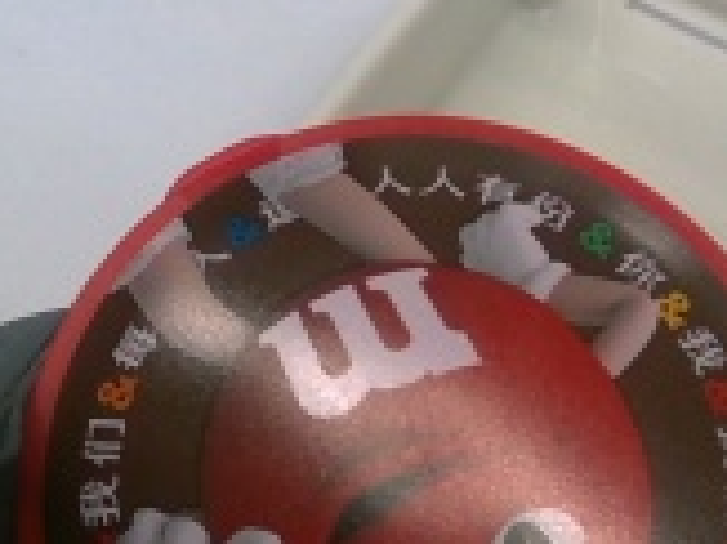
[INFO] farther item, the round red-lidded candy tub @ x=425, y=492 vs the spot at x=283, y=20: the spot at x=283, y=20
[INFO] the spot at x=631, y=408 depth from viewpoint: 7 centimetres
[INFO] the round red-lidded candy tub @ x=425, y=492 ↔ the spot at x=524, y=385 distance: 1 centimetre
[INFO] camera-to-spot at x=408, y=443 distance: 7 centimetres
